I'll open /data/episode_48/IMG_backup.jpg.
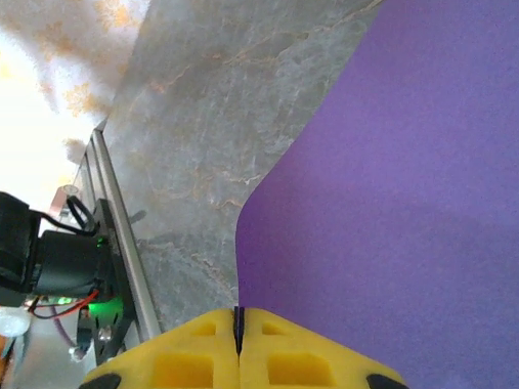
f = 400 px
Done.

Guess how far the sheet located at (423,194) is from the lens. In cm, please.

14.6cm.

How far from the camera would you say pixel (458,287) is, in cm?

12.9cm.

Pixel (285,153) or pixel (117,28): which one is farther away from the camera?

Pixel (117,28).

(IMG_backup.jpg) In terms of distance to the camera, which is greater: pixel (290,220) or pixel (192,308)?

Pixel (192,308).

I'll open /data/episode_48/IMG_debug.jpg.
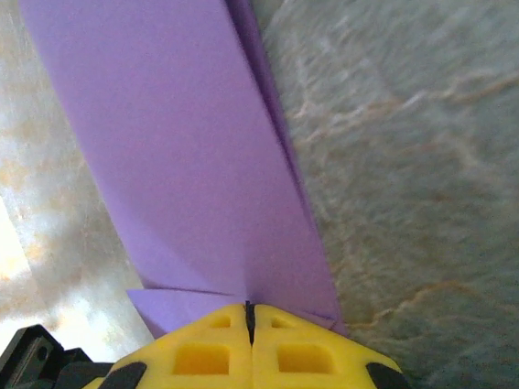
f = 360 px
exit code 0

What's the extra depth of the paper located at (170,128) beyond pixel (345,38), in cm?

4.3cm.

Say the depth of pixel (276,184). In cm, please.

7.2cm.

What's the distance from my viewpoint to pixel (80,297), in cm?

29.7cm.

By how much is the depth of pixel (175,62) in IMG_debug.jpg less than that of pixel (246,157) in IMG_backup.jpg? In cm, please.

15.8cm.

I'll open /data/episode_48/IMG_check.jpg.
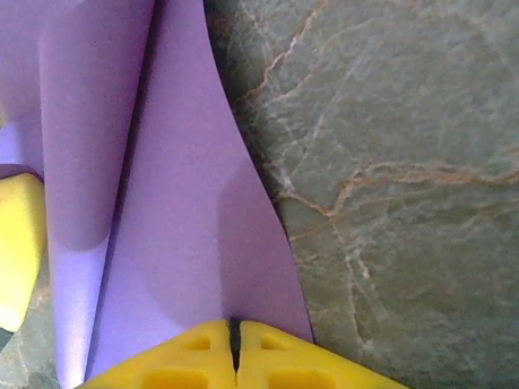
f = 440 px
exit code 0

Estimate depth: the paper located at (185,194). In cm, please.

9.0cm.

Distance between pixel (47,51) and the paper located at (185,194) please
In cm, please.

3.7cm.

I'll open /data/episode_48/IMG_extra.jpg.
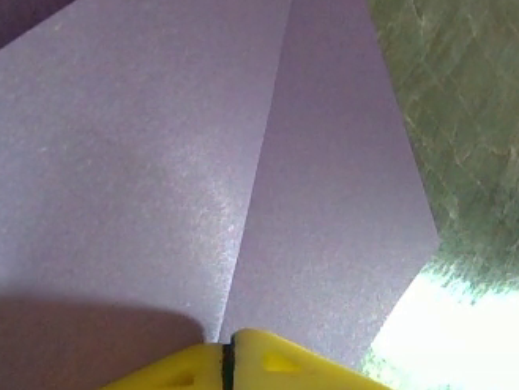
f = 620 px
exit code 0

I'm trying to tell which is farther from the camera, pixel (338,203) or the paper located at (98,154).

Pixel (338,203).

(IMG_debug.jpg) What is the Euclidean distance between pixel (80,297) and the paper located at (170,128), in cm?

26.0cm.

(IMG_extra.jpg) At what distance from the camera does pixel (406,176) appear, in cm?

13.2cm.

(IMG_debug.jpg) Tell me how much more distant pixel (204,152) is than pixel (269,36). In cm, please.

2.5cm.

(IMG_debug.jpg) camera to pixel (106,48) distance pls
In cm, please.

10.5cm.

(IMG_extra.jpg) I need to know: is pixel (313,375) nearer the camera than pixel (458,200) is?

Yes.

